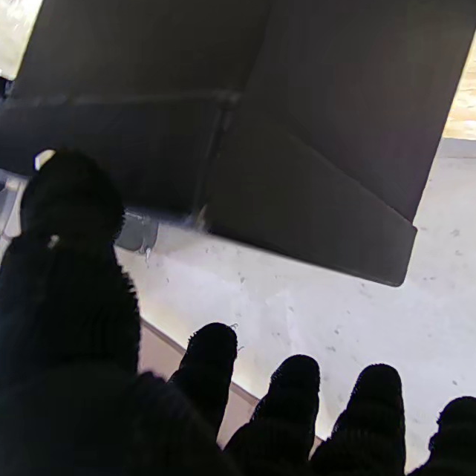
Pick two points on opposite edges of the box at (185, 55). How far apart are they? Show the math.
True span ≈ 18.1 cm
Edges: (39, 13), (442, 130)
Span in pixels = √((442 - 39)² + (130 - 13)²) = 420 px
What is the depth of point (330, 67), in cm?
11.2
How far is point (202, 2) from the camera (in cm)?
10.7
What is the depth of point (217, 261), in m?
0.544
